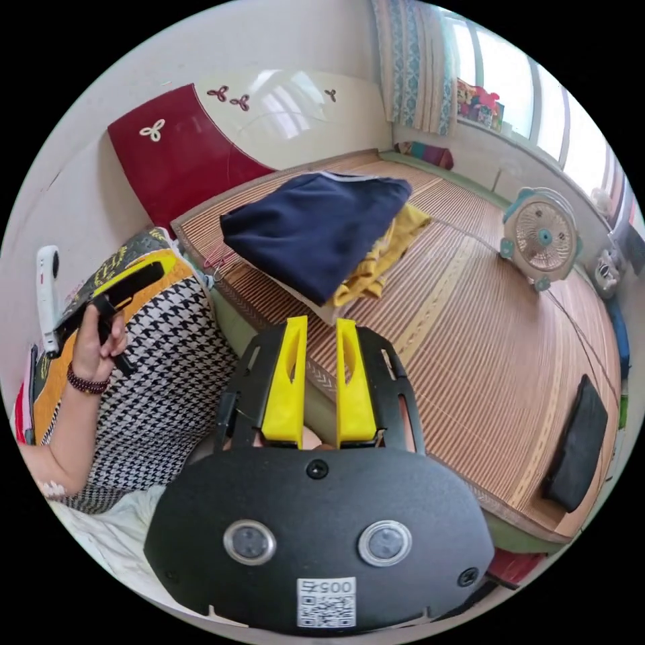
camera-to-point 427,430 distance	0.278 m
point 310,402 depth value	0.331 m
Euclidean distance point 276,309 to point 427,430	0.408 m
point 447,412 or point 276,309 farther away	point 276,309
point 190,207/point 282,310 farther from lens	point 190,207
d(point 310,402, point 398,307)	0.275 m
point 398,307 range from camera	0.401 m
